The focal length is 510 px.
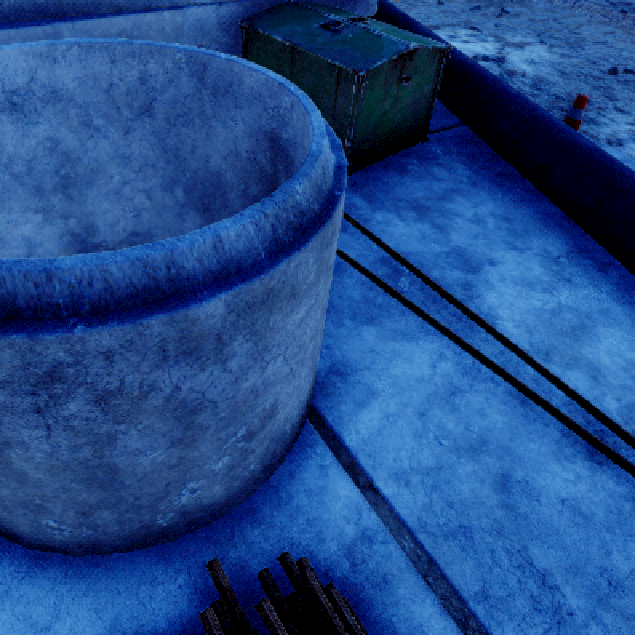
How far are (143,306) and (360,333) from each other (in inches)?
67.8

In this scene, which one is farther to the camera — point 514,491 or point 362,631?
point 514,491

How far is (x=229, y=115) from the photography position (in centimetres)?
221

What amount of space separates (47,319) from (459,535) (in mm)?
1716

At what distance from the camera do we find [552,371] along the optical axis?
272cm

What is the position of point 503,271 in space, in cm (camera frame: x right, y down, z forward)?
(117, -31, 326)

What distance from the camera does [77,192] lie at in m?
2.48

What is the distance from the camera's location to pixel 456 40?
653 cm

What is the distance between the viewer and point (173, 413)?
4.69ft

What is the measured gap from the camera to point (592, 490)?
7.52 feet

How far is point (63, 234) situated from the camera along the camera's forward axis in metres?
2.58

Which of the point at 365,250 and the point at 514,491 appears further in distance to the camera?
the point at 365,250

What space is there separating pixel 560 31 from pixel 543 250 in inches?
228

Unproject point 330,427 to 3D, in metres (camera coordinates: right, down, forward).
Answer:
(0.05, 0.48, 2.36)

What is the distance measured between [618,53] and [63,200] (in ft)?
23.3

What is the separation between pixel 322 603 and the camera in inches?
68.7

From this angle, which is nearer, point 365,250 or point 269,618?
point 269,618

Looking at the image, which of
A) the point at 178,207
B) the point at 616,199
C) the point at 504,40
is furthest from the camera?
the point at 504,40

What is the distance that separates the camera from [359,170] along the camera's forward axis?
13.1 feet

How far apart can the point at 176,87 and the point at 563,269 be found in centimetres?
260

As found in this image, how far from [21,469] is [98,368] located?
507 mm

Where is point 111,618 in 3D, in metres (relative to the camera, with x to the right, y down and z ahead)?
(-0.68, 0.97, 1.78)

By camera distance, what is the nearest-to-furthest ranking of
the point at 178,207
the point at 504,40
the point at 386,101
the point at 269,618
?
the point at 269,618 < the point at 178,207 < the point at 386,101 < the point at 504,40
